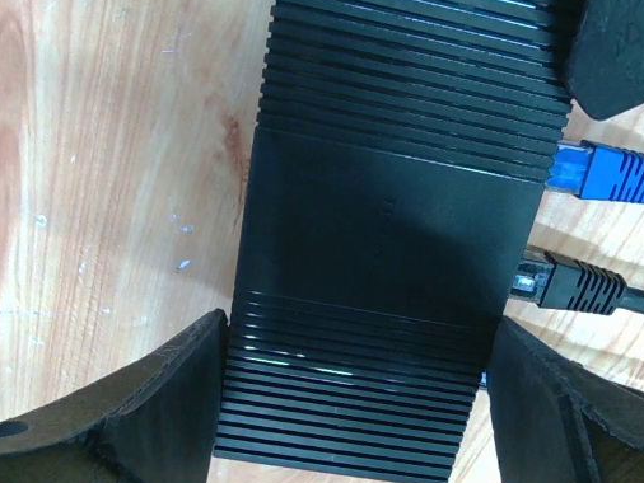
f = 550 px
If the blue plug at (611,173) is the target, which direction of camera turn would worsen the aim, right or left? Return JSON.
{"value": "left"}
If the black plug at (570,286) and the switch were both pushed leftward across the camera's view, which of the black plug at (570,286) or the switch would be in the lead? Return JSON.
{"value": "the switch"}
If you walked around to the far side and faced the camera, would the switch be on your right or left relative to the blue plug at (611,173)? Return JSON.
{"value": "right"}
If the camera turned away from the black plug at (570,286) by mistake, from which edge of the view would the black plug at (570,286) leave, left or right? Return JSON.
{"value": "right"}
